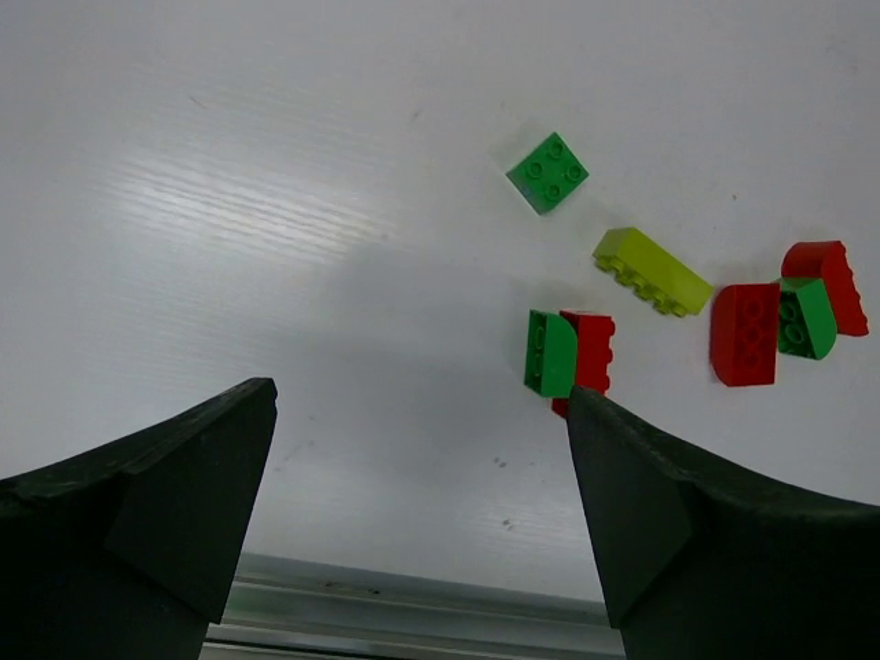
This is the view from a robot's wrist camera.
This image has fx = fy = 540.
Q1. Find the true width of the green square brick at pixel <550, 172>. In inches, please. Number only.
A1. 1.4

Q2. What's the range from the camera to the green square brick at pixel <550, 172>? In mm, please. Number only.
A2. 297

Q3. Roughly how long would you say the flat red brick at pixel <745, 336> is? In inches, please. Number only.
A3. 2.4

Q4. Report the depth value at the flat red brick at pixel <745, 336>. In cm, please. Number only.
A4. 33.0

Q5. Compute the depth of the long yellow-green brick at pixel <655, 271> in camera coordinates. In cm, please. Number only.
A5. 30.2

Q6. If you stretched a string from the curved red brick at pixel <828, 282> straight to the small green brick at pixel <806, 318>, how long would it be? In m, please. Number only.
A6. 0.025

